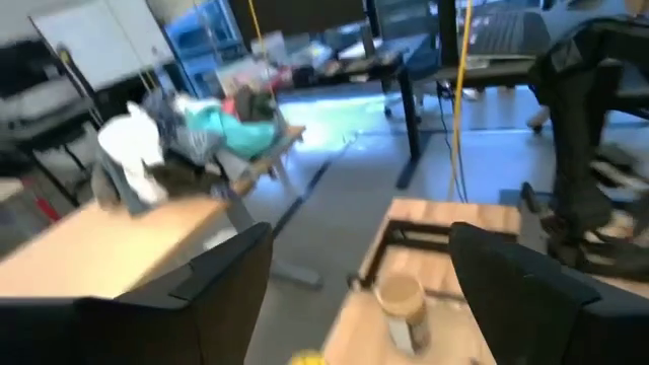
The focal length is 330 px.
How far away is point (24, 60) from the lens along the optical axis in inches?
85.01

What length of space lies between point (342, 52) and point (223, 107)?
4.184ft

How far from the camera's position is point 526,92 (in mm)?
2756

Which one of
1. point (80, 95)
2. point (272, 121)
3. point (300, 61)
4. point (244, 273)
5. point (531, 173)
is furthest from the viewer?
point (80, 95)

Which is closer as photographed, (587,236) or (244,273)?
(244,273)

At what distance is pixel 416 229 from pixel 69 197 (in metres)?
2.94

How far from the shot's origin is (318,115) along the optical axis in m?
3.53

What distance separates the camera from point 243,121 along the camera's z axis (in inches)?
48.54

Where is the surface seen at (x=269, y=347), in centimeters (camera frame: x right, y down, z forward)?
(-25.6, 71.3, 144.0)

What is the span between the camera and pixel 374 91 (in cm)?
338.7

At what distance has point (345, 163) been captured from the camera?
8.382 feet

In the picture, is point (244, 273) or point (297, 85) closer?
point (244, 273)

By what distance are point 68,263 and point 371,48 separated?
1856mm

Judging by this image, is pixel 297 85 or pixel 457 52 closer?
pixel 457 52

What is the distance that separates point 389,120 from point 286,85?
1256 millimetres

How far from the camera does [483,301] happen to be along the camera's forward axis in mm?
90

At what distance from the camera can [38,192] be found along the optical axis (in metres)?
2.45

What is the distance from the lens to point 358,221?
196.8 cm

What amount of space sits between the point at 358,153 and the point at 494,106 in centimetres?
120.2

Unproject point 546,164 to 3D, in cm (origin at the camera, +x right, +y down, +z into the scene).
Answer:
(130.1, -12.4, 193.6)

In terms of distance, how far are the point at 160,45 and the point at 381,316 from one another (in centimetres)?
395.1

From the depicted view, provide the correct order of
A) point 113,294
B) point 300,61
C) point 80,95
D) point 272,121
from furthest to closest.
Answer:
point 80,95 → point 300,61 → point 272,121 → point 113,294

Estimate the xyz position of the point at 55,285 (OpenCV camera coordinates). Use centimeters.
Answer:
(-80.3, 29.4, 95.7)
